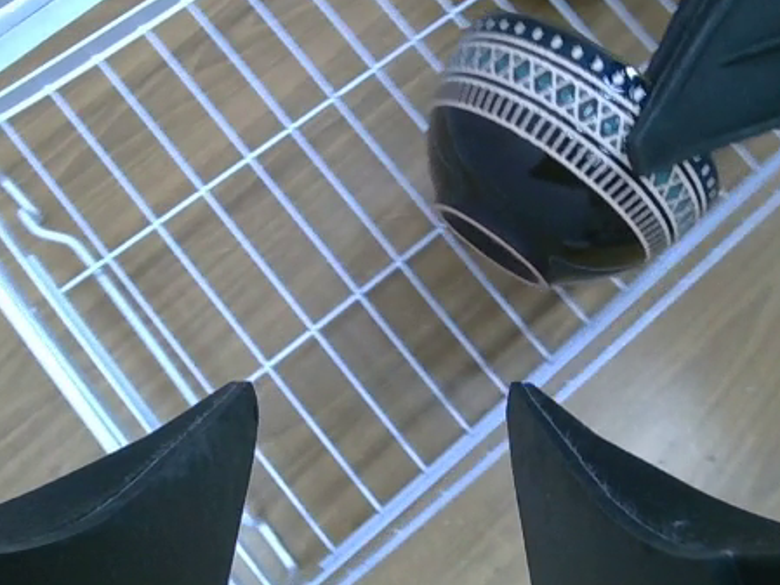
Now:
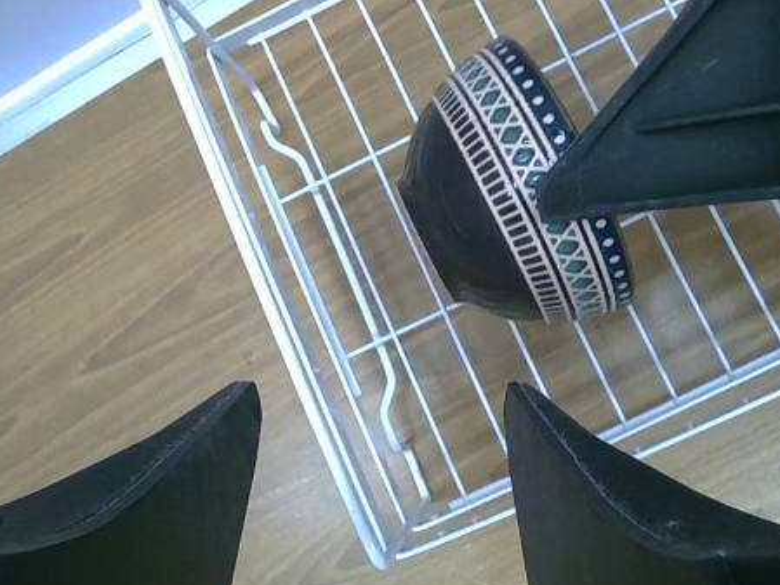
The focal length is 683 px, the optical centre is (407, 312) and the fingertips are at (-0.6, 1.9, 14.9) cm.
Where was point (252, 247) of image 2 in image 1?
[44, 343]
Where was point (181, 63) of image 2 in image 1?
out of view
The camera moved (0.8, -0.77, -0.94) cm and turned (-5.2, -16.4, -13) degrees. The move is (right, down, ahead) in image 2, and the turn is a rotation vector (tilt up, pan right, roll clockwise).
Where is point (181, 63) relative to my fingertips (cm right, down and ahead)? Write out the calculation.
Same point in image 1: out of view, so can't triangulate
Estimated depth ≈ 25.5 cm
Right of the camera = (x - centre x) * depth / focal length = (181 - 407) * 25.5 / 683 = -8.4 cm
Down from the camera = (y - centre y) * depth / focal length = (63 - 312) * 25.5 / 683 = -9.3 cm
Offset = (right, down, depth) - fingertips = (-8.4, -9.3, 25.5) - (-0.6, 1.9, 14.9) = (-7.8, -11.2, 10.6) cm
If I closed now, would that point be between the fingertips? no
